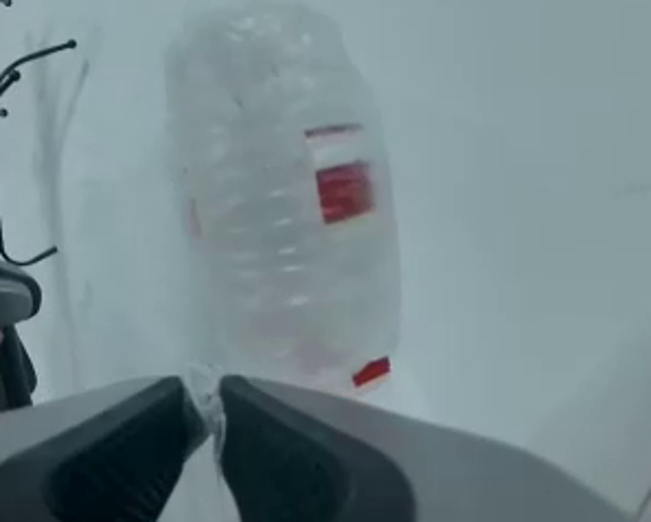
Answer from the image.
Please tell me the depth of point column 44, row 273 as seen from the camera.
It's roughly 62.1 cm from the lens.

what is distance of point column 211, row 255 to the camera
I'd estimate 39.1 cm.

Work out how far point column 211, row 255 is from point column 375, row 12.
I get 51.5 cm.

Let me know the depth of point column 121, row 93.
Somewhere near 54.3 cm.

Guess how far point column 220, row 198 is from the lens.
Its depth is about 35.5 cm.

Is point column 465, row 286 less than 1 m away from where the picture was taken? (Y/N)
Y

